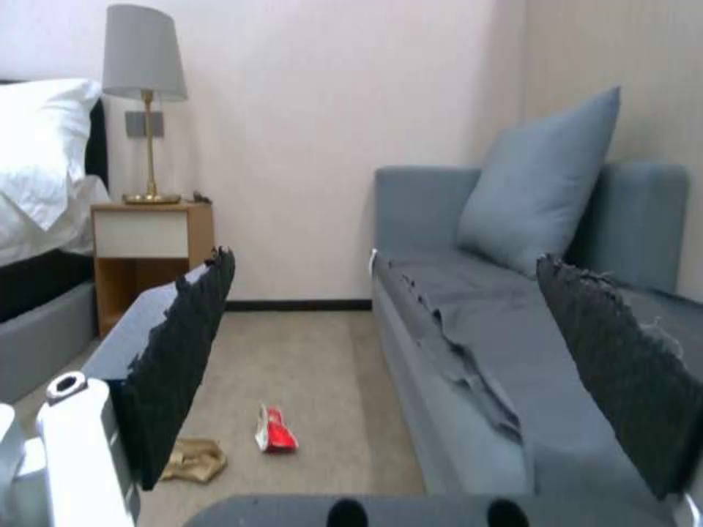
1. distance camera pixel <254, 43>
Tell me briefly.
Measured from the camera, pixel <254, 43> is 5.7 feet away.
2. What depth would a depth sensor at the camera report for pixel <603, 450>? Tell me briefly.
From where the picture was taken, pixel <603, 450> is about 1.4 feet away.
3. Is pixel <521, 68> more distant from the camera than 12 feet? Return a boolean.
False
